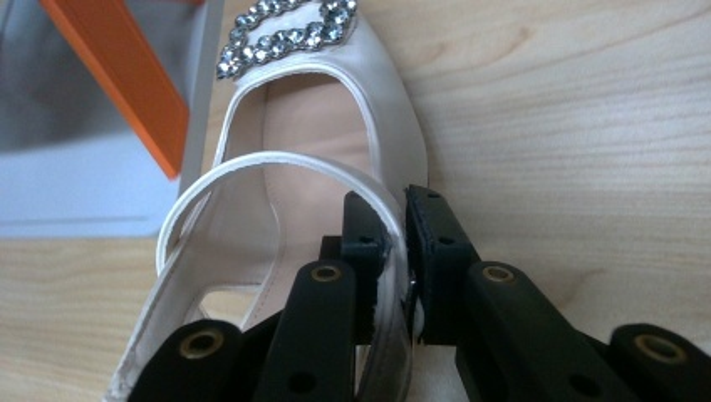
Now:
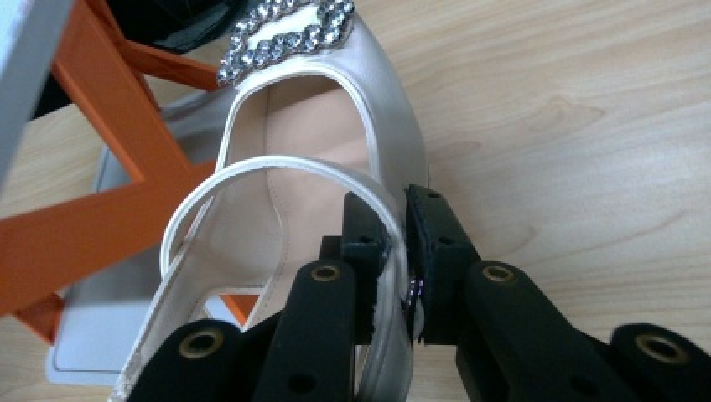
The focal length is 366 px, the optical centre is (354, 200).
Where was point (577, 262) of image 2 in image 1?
[578, 69]
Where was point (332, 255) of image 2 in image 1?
on the gripper
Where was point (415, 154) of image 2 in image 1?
moved
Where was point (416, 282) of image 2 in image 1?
on the gripper
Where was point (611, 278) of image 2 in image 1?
[619, 86]
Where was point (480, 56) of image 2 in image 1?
out of view
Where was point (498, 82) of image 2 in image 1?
out of view
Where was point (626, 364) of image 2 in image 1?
on the gripper
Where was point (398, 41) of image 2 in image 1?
out of view
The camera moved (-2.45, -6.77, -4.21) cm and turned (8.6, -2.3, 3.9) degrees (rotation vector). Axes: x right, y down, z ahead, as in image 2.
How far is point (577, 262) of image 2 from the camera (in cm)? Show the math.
Match in image 1: (578, 69)
Lens distortion: small
Without the rotation = (578, 69) rotated by (-8.6, 2.3, -3.9) degrees = (581, 111)
Disparity in y = 111 - 262 = -151 px
Pixels from centre = 111 - 200 = -89 px
Depth = (focal length * move down - pixels from centre * move ahead) / disparity = (366 * (-6.77) - (-89) * (-4.21)) / (-151) = (-2477.82 - 374.69) / (-151) = -2852.51 / (-151) = 18.9 cm
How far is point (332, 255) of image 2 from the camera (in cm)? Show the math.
Match in image 1: it moves with the camera, so can't triangulate
Depth ~ 8.4 cm
